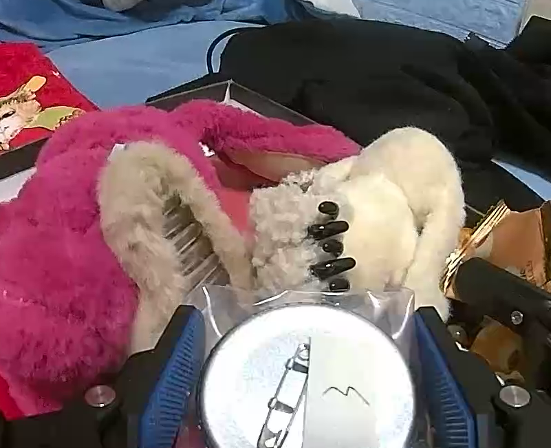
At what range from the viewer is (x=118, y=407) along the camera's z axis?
7.5 cm

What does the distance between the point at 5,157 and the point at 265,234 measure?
0.180m

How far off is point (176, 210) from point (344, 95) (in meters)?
0.207

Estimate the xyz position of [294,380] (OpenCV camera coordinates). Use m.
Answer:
(0.004, 0.037, 0.095)

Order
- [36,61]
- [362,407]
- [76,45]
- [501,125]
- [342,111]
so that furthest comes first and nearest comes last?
[76,45]
[36,61]
[501,125]
[342,111]
[362,407]

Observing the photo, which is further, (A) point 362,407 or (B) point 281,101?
(B) point 281,101

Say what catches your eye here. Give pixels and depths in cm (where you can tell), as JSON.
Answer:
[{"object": "clear plastic bag", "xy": [303, 303]}, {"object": "cream plush slipper", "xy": [400, 206], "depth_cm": 16.8}, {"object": "magenta plush slipper", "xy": [56, 275], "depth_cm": 9.1}, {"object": "round silver tin", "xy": [307, 402], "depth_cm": 9.1}]

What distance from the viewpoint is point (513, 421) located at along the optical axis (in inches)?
2.55

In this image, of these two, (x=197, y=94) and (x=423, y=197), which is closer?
(x=423, y=197)

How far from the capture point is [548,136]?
1.043 feet

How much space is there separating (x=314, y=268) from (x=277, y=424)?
5.2cm

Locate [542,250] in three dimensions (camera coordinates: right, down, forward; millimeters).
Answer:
(105, 12, 142)

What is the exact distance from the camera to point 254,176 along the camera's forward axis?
0.239m

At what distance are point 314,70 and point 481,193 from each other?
179 millimetres

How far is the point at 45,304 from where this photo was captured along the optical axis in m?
0.088

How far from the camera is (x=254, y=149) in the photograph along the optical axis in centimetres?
22.5

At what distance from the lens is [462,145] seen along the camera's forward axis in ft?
1.011

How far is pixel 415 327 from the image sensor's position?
0.354 ft
